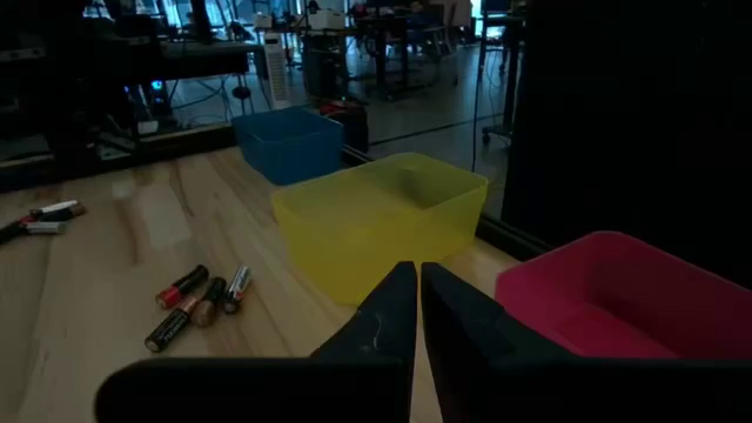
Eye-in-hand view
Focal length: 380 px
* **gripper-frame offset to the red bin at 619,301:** right 16.5cm, then down 10.1cm, then forward 14.0cm
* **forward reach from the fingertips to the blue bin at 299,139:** 43.1cm
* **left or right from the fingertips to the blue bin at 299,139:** left
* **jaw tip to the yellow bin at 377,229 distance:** 19.5cm
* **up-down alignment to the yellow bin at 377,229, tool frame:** down 6.3cm
